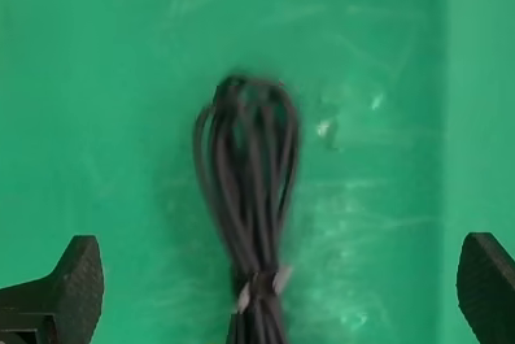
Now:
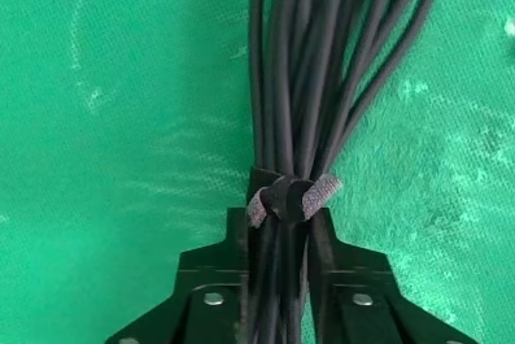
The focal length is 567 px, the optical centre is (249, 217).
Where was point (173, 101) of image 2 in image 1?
[142, 249]
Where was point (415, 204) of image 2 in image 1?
[309, 257]
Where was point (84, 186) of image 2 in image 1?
[112, 316]
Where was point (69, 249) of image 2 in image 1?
out of view
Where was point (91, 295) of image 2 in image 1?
out of view
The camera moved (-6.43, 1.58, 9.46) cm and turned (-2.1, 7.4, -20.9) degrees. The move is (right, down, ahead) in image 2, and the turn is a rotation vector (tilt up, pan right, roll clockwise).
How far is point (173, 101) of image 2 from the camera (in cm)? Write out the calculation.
In image 1: (142, 249)
Lens distortion: small
With the camera's turn undone = (142, 249) rotated by (2.1, -7.4, 20.9) degrees = (65, 174)
Parallax in x = 65 − 173 = -108 px
Pixels from centre = 65 − 249 = -184 px
Depth = (focal length × move right − pixels from centre × move ahead) / parallax = (567 × (-6.43) − (-184) × 9.46) / (-108) = (-3645.81 − (-1740.64)) / (-108) = -1905.17 / (-108) = 17.6 cm
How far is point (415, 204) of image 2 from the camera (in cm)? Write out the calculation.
In image 1: (309, 257)
Lens distortion: small
With the camera's turn undone = (309, 257) rotated by (2.1, -7.4, 20.9) degrees = (223, 242)
Parallax in x = 223 − 415 = -192 px
Pixels from centre = 223 − 249 = -26 px
Depth = (focal length × move right − pixels from centre × move ahead) / parallax = (567 × (-6.43) − (-26) × 9.46) / (-192) = (-3645.81 − (-245.96)) / (-192) = -3399.85 / (-192) = 17.7 cm
